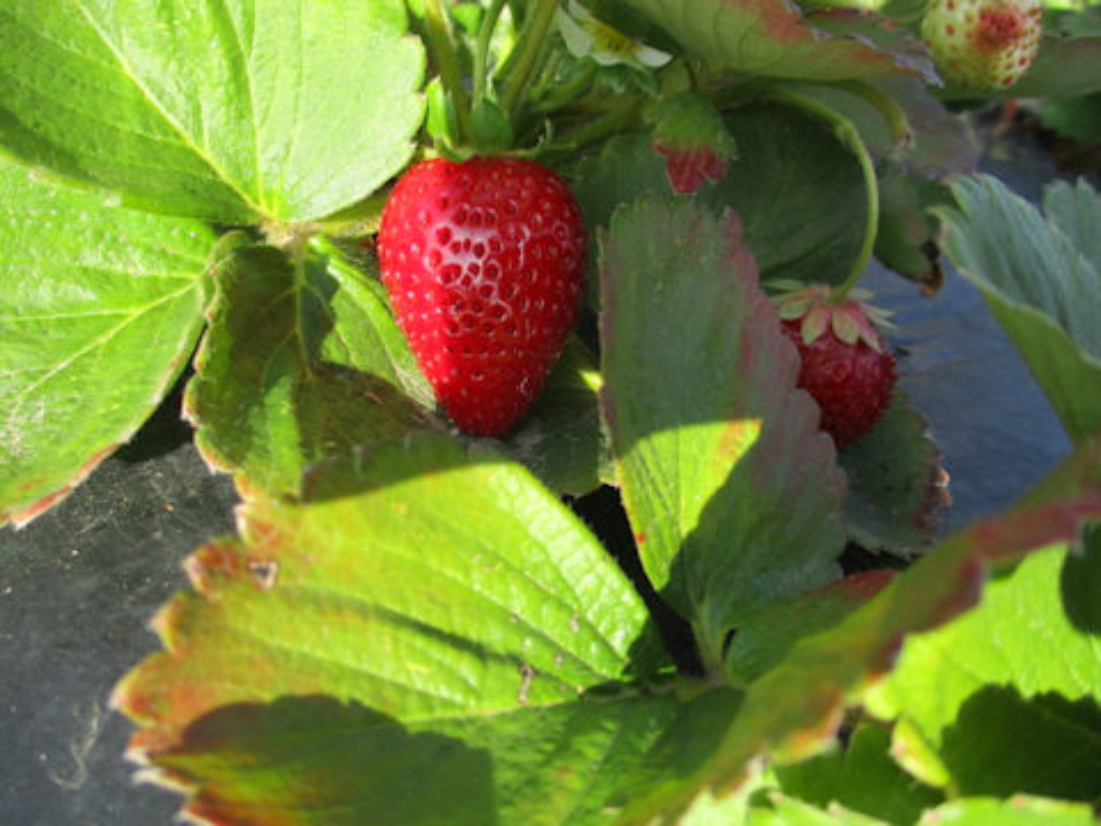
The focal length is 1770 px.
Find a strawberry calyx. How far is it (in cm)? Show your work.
Position in the image: (833, 315)
Endpoints: (774, 299), (888, 326)
Size in the image = √((888 - 774)² + (326 - 299)²) = 117 px
Actual size ≈ 2.0 cm
Distance from the camera = focal length × actual size / size in the image = 1770 × 2.0 / 117 = 30.3 cm
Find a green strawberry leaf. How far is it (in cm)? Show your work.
Position in the image: (712, 423)
Endpoints: (657, 203), (758, 606)
Size in the image = √((758 - 657)² + (606 - 203)²) = 415 px
Actual size ≈ 5.7 cm
Distance from the camera = focal length × actual size / size in the image = 1770 × 5.7 / 415 = 24.3 cm
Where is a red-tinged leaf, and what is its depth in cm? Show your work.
Position in the image: (395, 597)
Endpoints: (157, 629), (615, 570)
Size in the image = √((615 - 157)² + (629 - 570)²) = 462 px
Actual size ≈ 5.8 cm
Distance from the camera = focal length × actual size / size in the image = 1770 × 5.8 / 462 = 22.2 cm
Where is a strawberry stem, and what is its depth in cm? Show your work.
Position in the image: (865, 168)
Endpoints: (824, 104), (863, 274)
Size in the image = √((863 - 824)² + (274 - 104)²) = 174 px
Actual size ≈ 2.9 cm
Distance from the camera = focal length × actual size / size in the image = 1770 × 2.9 / 174 = 29.5 cm
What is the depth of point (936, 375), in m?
0.356
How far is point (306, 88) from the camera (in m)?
0.277
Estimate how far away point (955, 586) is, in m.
0.186
